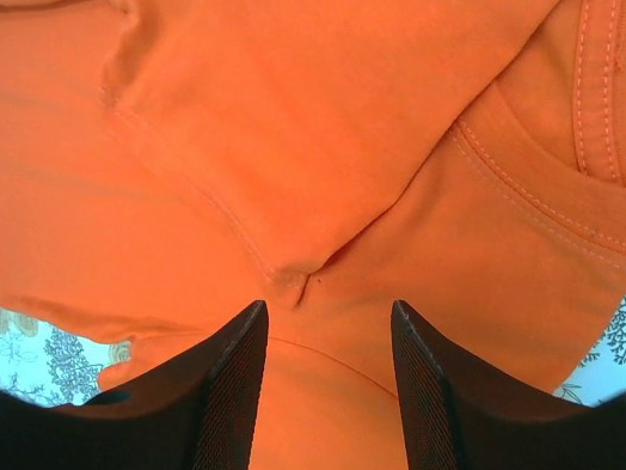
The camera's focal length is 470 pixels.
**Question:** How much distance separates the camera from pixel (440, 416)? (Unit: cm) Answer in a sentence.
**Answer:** The camera is 7.8 cm from pixel (440, 416).

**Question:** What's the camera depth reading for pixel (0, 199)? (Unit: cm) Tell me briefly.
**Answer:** About 33.2 cm.

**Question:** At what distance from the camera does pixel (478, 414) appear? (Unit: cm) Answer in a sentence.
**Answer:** The depth is 6.0 cm.

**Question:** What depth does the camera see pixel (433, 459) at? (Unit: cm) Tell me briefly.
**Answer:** 8.3 cm or so.

